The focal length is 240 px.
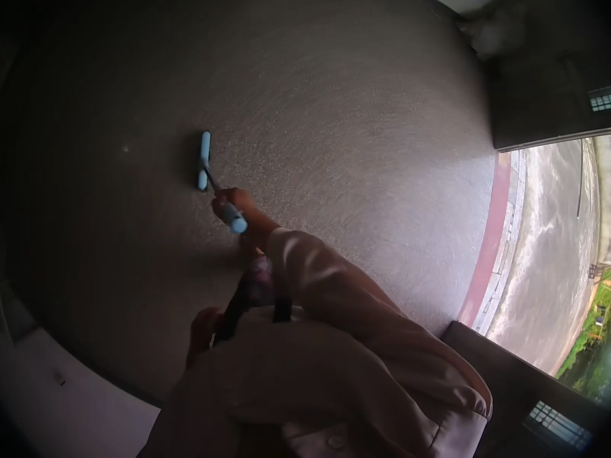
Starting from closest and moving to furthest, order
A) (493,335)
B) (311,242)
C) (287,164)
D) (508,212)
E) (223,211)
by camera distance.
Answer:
(311,242), (223,211), (287,164), (508,212), (493,335)

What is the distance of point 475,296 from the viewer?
1.611 metres

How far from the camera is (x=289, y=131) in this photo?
1252 millimetres

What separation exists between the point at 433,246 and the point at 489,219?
0.692 metres

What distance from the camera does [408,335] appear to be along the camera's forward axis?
213mm

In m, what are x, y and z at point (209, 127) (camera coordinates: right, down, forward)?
(-0.562, -0.583, 1.197)

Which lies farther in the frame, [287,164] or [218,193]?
[287,164]

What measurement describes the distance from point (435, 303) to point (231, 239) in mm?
1476

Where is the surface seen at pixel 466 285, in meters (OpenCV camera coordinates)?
(1.305, 0.481, 1.555)

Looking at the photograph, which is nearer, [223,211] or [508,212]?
[223,211]

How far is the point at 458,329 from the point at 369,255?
1088mm

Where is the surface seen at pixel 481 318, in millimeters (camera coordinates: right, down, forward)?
(1703, 909, 1694)

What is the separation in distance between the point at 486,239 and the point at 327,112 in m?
1.623

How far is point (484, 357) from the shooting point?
114.5cm

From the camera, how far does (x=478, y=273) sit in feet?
5.189

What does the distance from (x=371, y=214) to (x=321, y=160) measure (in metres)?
0.431

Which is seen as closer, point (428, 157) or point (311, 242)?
point (311, 242)

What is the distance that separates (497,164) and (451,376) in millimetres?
2177

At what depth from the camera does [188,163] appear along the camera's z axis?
1194 mm

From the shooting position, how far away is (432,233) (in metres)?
1.430

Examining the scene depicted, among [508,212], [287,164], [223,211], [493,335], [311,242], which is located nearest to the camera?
[311,242]

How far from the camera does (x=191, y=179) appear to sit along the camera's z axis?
3.943 feet

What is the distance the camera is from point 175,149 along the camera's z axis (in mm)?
1217
